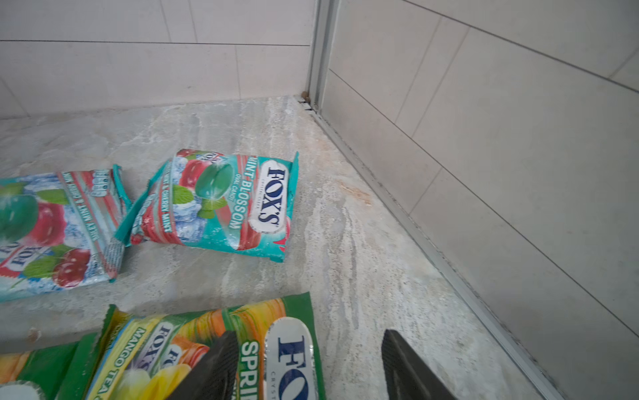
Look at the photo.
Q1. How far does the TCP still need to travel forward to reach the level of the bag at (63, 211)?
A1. ~121 mm

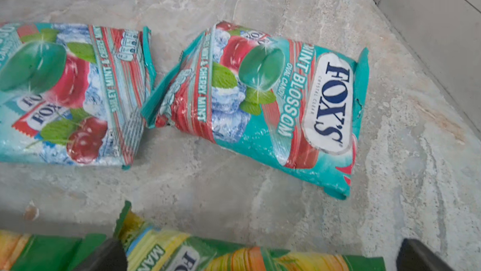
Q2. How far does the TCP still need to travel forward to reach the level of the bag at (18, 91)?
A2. ~100 mm

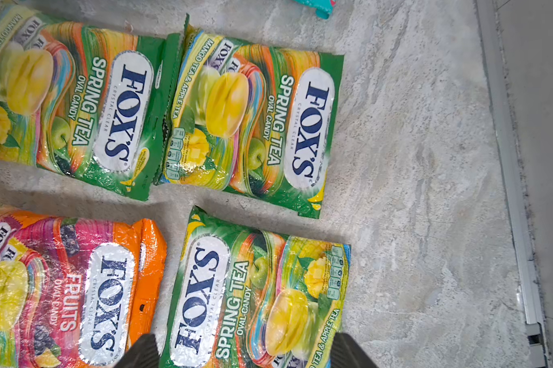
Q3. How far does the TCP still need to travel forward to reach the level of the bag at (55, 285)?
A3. ~100 mm

